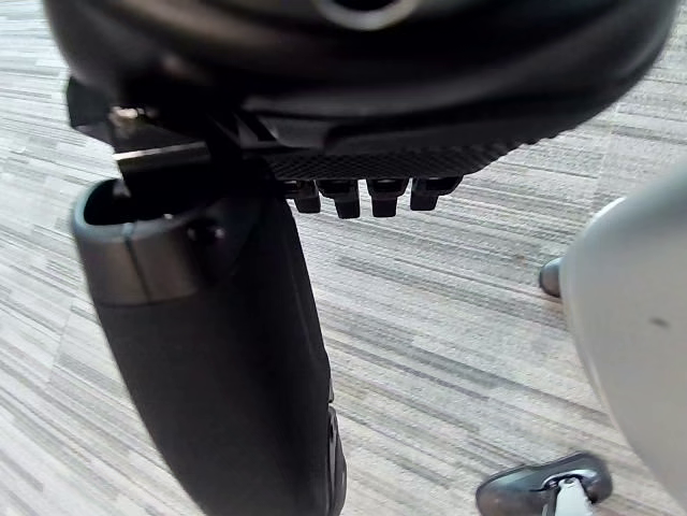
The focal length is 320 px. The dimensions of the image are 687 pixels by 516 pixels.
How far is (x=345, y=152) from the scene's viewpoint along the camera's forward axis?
2.53 inches

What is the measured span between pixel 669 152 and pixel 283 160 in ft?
2.054

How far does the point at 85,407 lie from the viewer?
2.537ft

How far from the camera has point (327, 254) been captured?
60.9 cm

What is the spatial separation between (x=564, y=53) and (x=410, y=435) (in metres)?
0.560

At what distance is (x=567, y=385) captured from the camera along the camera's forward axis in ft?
1.498

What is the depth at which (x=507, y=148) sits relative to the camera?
2.60 inches

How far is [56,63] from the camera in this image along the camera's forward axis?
1050 millimetres

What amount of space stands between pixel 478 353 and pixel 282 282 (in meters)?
0.501

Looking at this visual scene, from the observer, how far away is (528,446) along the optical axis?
18.16 inches

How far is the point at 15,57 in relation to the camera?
1168mm

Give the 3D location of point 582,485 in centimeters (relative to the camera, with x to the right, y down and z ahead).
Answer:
(30.7, 29.4, 42.5)

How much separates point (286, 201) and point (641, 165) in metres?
0.602

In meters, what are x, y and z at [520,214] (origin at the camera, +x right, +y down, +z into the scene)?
(0.266, -0.076, 0.510)

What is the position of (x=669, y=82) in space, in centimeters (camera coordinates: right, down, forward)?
(47.6, -26.9, 47.2)

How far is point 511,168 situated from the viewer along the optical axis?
0.525 m

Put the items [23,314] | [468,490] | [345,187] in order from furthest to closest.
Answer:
[23,314], [468,490], [345,187]

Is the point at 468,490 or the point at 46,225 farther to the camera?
the point at 46,225

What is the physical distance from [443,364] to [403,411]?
100mm

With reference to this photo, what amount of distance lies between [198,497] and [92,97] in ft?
0.248

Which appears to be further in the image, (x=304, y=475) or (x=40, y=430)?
(x=40, y=430)

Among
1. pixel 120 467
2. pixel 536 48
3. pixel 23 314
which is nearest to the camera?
pixel 536 48

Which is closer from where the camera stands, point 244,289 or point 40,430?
point 244,289
